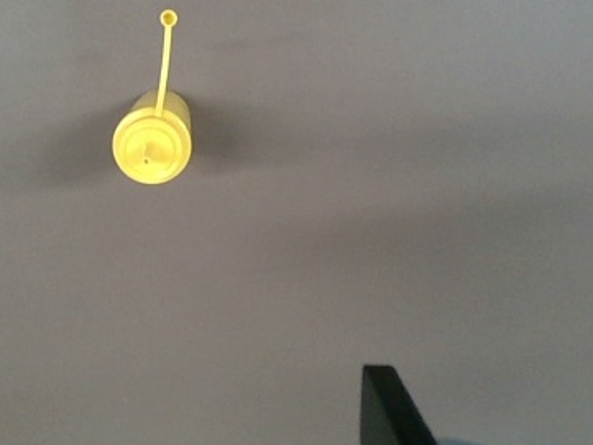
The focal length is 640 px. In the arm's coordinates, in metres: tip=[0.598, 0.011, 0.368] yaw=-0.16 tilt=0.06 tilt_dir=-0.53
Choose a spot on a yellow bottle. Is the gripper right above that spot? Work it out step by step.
Yellow bottle: at (150, 140)
Where the gripper would land: (181, 159)
Gap right in the picture ≈ -0.018 m
Gap up in the picture ≈ 0.036 m
Picture right, in the arm's axes = (cos(yaw), sin(yaw)) = (cos(-0.16), sin(-0.16)) = (0.987, -0.159)
Picture up, in the arm's axes = (-sin(yaw), cos(yaw)) = (0.159, 0.987)
Move = gap right × picture right + gap up × picture up = -0.018 × (0.987, -0.159) + 0.036 × (0.159, 0.987) = (-0.012, 0.038) m
New position = tip + move = (0.598, 0.011) + (-0.012, 0.038) = (0.586, 0.049) m
Length of the move = √((-0.012)² + 0.038²) = 0.040 m
Lined up (within 0.02 m)? 0.040 ≥ 0.02, so no
